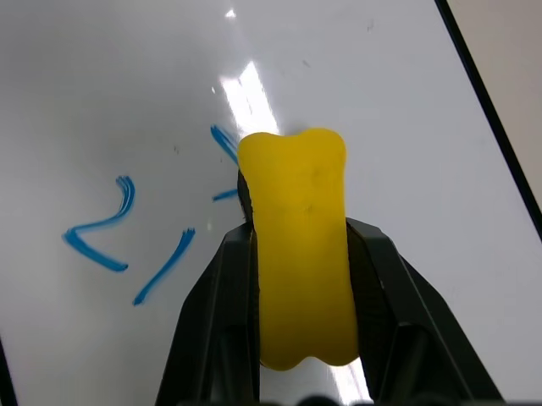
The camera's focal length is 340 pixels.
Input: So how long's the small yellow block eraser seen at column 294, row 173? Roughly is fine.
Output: It comes to about 6 cm.
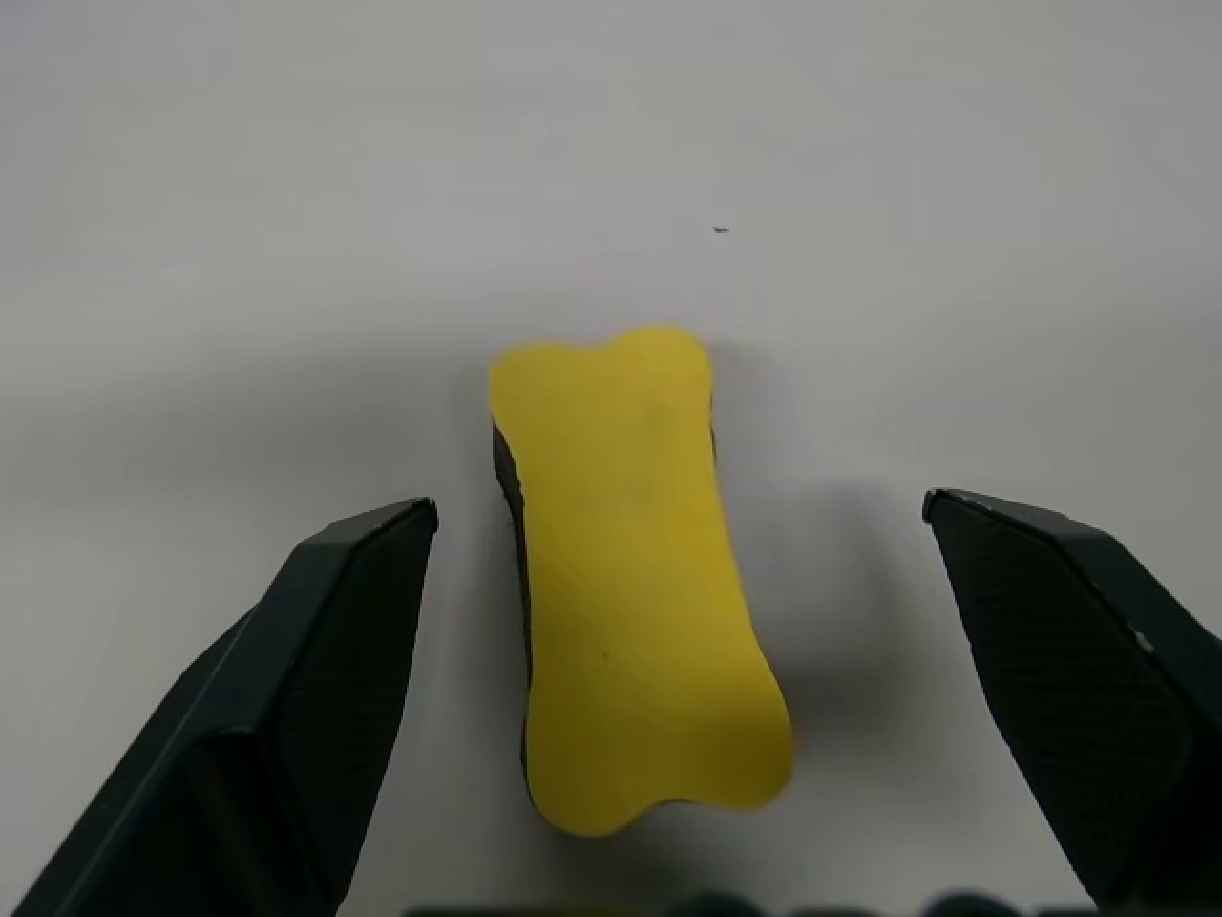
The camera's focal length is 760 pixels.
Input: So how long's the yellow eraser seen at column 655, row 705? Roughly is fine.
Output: It comes to about 6 cm.
